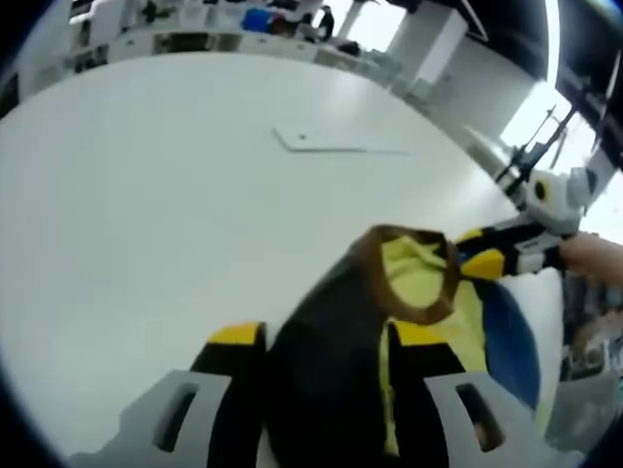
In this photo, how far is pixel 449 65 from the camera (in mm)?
3199

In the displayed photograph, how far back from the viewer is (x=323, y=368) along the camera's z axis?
9.8cm

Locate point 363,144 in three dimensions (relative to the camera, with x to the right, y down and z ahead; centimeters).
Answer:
(8.1, -14.1, 33.2)

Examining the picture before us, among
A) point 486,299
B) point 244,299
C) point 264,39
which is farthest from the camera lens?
point 264,39

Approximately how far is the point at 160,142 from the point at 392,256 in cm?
26.5

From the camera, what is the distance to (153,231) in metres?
0.14

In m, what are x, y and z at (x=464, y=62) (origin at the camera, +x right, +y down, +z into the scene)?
(3.197, -3.651, 2.899)

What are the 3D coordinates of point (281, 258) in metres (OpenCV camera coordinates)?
(-0.022, 0.018, 0.163)

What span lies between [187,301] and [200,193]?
0.09m

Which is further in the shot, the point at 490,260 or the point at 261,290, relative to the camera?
the point at 490,260

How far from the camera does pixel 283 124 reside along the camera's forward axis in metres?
0.29

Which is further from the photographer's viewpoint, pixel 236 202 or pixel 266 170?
pixel 266 170

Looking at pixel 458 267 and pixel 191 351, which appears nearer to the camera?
pixel 191 351

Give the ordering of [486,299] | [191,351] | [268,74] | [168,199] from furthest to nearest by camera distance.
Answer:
1. [268,74]
2. [486,299]
3. [168,199]
4. [191,351]

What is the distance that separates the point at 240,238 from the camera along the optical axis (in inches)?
6.38

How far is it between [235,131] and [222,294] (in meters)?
0.20

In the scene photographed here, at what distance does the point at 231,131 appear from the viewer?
9.49 inches

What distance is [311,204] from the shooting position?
209mm

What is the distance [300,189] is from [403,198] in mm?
139

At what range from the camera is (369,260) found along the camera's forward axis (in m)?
0.15

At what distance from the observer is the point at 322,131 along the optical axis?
0.31m

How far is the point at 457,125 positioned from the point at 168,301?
5359mm

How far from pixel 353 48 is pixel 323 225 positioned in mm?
2916
